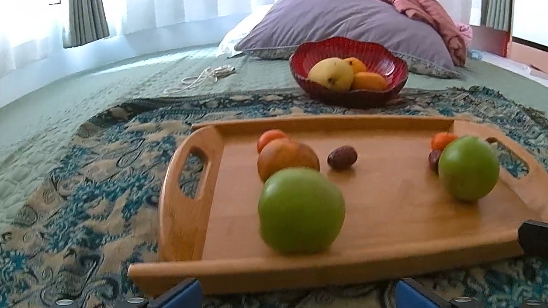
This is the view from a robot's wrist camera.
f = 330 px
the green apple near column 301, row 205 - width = 5.4cm
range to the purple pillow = 88.7cm
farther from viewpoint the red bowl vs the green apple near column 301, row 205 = the red bowl
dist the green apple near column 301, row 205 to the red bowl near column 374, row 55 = 52.5cm
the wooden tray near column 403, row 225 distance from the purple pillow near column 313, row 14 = 87.4cm
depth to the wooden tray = 24.9cm
